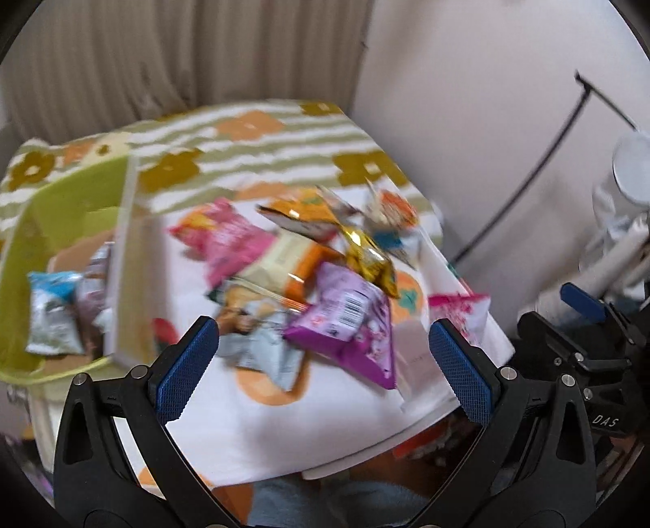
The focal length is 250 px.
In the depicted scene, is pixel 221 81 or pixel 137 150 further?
pixel 221 81

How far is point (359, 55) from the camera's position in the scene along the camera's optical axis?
104.3 cm

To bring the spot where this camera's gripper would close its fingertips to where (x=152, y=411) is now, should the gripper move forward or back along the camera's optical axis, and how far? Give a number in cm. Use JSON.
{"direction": "back", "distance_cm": 8.4}

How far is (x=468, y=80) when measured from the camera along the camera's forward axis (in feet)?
1.929

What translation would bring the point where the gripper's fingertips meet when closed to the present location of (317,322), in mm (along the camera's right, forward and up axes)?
(-9, 97, -31)

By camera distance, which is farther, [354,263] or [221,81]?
[221,81]

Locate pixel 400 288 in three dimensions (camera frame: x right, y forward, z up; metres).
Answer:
(0.115, 0.376, -0.058)

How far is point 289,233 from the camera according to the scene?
33.6 cm

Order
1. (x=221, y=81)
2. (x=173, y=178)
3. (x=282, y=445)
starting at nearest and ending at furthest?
1. (x=282, y=445)
2. (x=173, y=178)
3. (x=221, y=81)

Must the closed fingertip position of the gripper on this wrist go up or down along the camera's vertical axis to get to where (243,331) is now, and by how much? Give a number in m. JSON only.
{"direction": "down", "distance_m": 0.052}

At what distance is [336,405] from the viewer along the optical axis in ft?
0.917

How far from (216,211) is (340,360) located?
0.249 metres

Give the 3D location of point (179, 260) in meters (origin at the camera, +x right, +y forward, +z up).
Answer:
(-0.227, 0.336, -0.014)

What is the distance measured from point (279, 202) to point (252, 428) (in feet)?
0.999

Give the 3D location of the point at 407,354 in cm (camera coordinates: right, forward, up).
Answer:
(10.5, 29.8, -13.6)

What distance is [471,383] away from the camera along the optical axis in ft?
0.228

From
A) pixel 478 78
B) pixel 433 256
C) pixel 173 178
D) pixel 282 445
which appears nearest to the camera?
pixel 282 445

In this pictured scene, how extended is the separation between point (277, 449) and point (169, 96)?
4.633 ft

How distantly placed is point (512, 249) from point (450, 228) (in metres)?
0.290

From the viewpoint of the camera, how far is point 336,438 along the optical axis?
0.247 metres

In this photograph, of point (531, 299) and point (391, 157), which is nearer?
point (531, 299)

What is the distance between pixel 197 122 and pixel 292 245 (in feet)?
3.301

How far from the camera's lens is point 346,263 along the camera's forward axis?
1.069 feet

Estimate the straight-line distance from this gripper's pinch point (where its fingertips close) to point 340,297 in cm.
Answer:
11.5

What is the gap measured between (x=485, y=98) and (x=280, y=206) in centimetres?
74.2

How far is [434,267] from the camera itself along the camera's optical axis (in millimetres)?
354

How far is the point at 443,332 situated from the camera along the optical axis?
0.320 feet
